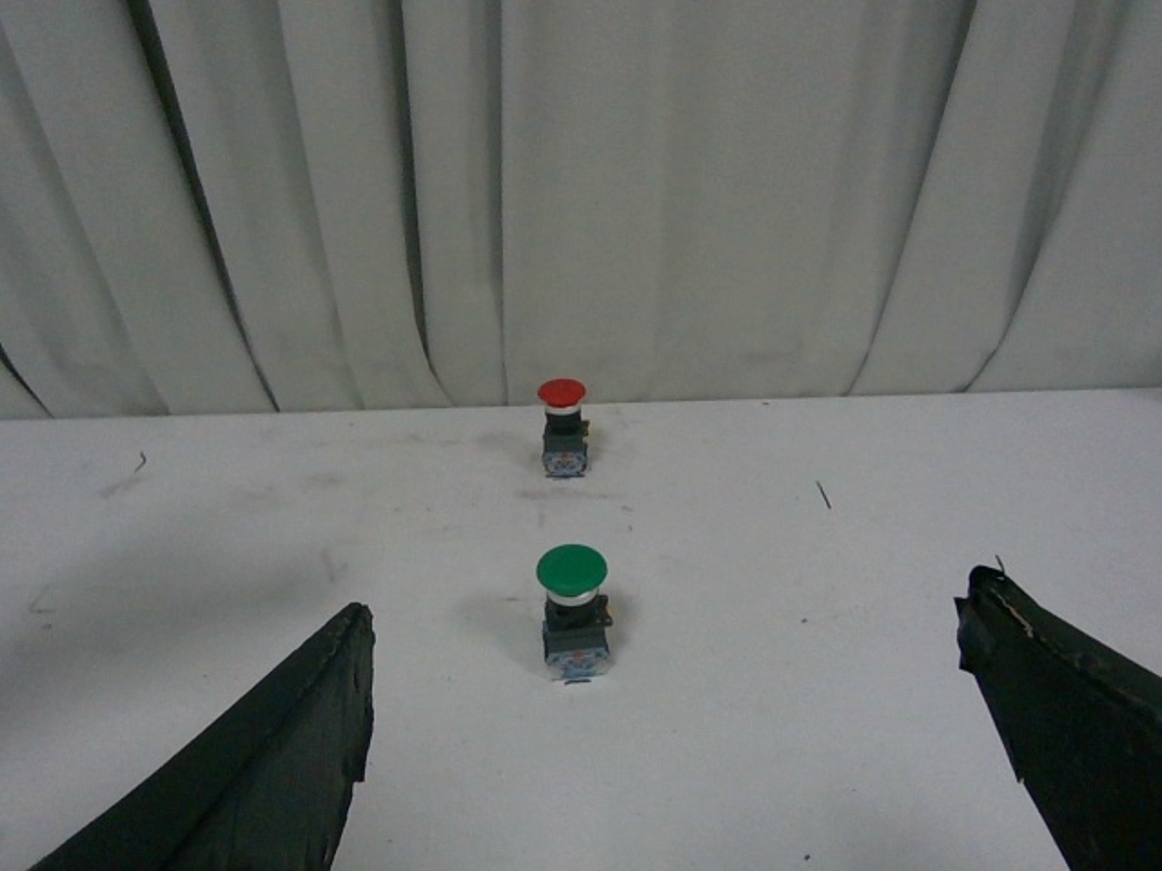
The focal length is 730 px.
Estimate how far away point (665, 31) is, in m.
0.52
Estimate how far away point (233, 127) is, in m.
0.55
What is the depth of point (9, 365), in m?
0.70
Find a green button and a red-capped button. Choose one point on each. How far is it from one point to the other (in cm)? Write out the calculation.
Green button: at (571, 570), depth ≈ 39.2 cm
Red-capped button: at (563, 391), depth ≈ 57.6 cm
Offset in the image plane ≈ 11.1 cm
Depth offset = 57.6 − 39.2 = 18.4 cm
Straight-line distance = √(offset in the image plane² + depth offset²) = √(11.1² + 18.4²) = 21.5 cm
